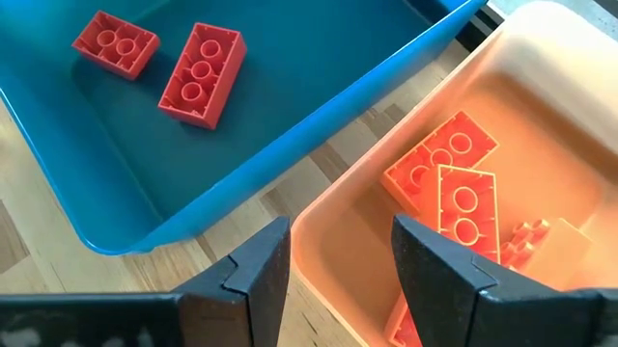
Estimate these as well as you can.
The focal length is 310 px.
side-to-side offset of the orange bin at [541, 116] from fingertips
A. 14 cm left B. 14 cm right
B

